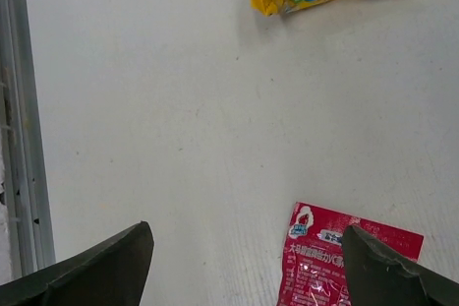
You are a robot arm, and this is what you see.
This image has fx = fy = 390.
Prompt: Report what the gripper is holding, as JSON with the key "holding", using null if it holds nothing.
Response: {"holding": null}

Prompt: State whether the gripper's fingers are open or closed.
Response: open

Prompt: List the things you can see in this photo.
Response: red packet, yellow wrapper, white surface, metal rail, dark gripper fingers

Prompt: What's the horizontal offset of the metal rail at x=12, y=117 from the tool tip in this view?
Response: Left: 9.7 inches

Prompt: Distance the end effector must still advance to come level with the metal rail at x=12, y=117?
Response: 8.5 inches

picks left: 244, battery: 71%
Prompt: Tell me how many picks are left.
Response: 244 picks

